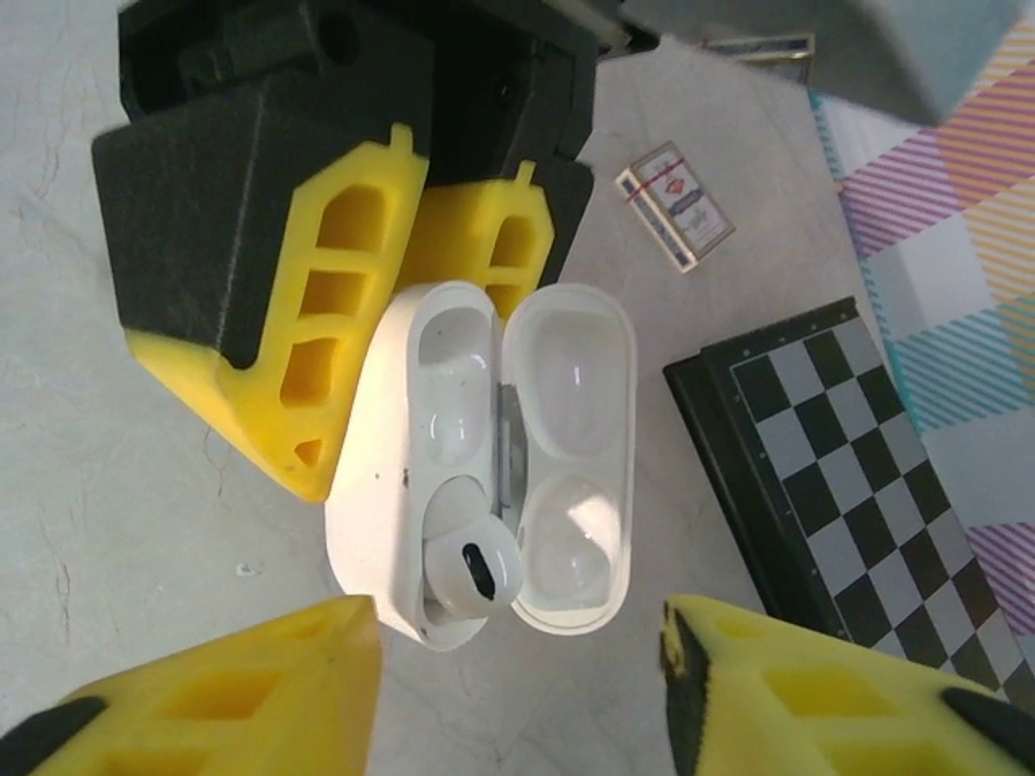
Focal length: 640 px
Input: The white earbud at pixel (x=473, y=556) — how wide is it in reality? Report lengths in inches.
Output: 0.6 in
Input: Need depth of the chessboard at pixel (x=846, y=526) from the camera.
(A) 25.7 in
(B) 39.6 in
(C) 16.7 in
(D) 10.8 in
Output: (C)
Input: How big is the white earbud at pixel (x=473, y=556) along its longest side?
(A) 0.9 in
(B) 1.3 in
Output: (A)
